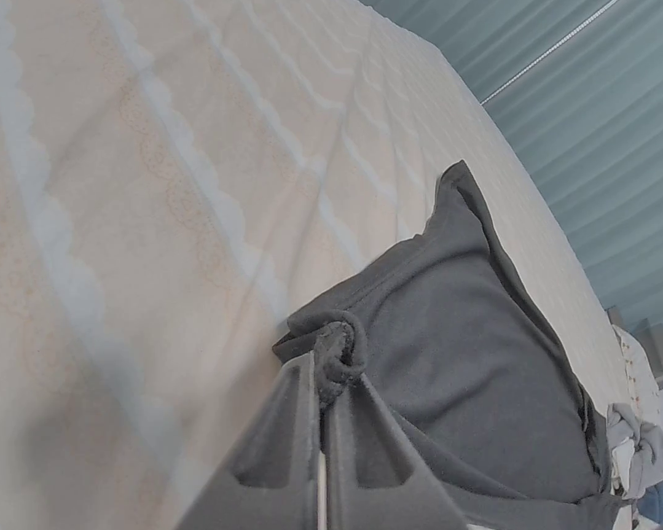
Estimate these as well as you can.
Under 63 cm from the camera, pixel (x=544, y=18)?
No
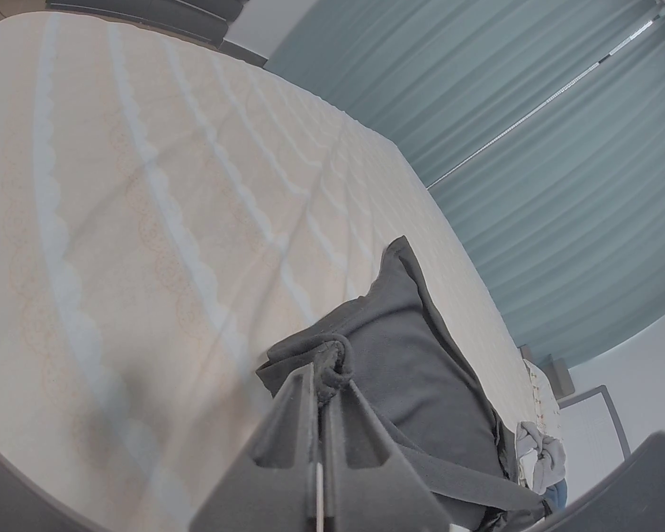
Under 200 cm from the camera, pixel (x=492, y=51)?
Yes
